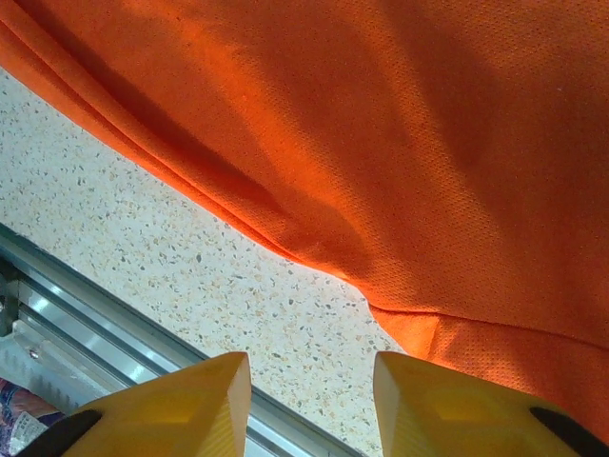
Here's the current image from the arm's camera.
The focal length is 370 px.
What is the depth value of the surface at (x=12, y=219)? 28.1 centimetres.
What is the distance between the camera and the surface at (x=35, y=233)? 27.5 centimetres.
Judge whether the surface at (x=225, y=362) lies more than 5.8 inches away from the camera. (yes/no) No.
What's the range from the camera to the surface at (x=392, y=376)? 7.5 centimetres.
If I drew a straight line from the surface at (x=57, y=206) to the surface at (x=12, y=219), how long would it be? 5.6 centimetres.
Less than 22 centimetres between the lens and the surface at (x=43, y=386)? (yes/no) No.
